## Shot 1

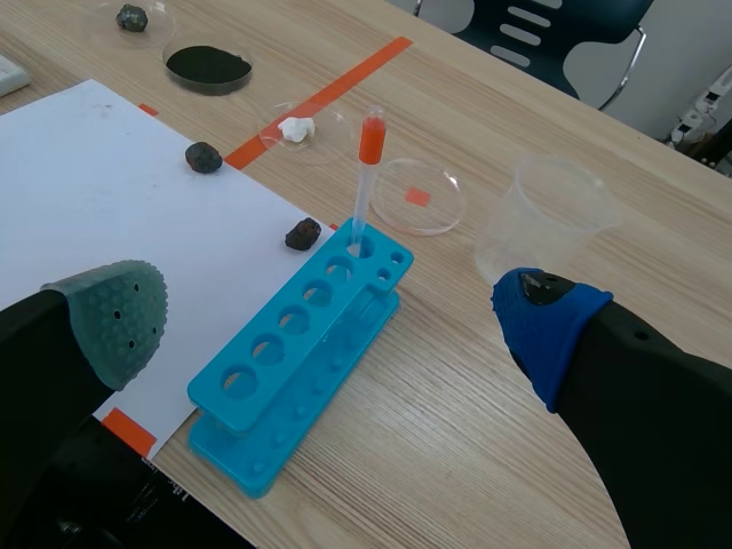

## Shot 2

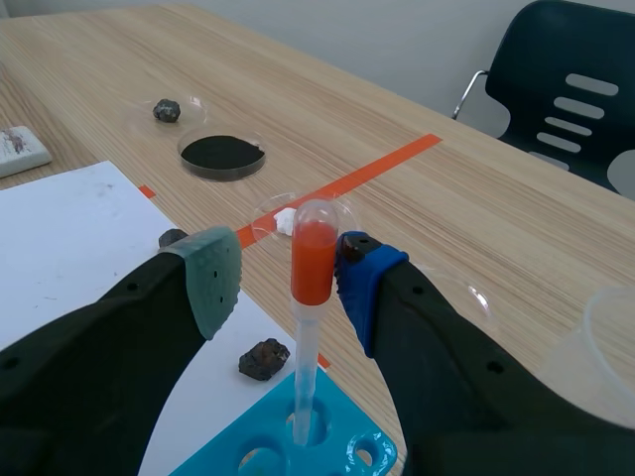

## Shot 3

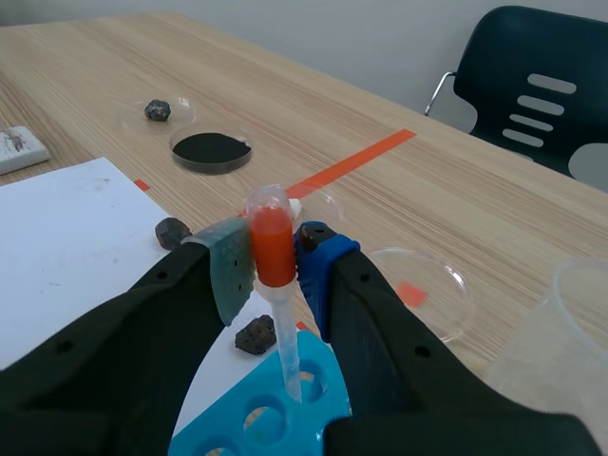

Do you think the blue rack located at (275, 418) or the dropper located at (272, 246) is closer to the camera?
The dropper
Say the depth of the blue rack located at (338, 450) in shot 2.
5.5in
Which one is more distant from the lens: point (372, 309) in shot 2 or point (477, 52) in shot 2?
Point (477, 52) in shot 2
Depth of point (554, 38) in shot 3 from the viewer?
34.6in
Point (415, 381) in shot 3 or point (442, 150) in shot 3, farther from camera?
Point (442, 150) in shot 3
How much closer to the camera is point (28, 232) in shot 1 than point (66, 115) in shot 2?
4.3in
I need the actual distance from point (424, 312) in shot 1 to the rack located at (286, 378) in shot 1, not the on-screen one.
6.0in
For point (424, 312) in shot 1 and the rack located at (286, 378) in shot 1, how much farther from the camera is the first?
4.9in
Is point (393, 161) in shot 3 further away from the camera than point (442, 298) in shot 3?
Yes
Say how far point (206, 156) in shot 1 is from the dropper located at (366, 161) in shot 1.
7.8in
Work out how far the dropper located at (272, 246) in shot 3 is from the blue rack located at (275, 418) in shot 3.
3.1in
